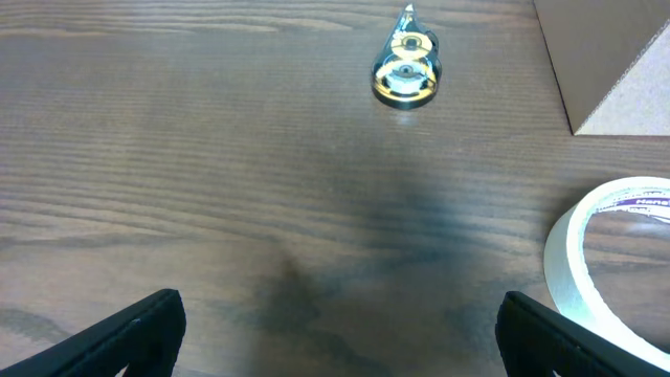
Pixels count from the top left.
Give the lateral move that would center the gripper on the white tape roll at pixel (635,194). (in centimeters) Reply in plain English.

For the white tape roll at pixel (635,194): 14.8 cm to the right.

What forward advance puts the fingertips level with the white tape roll at pixel (635,194)? (in centimeters) Reply in plain English.

It's 7.8 cm.

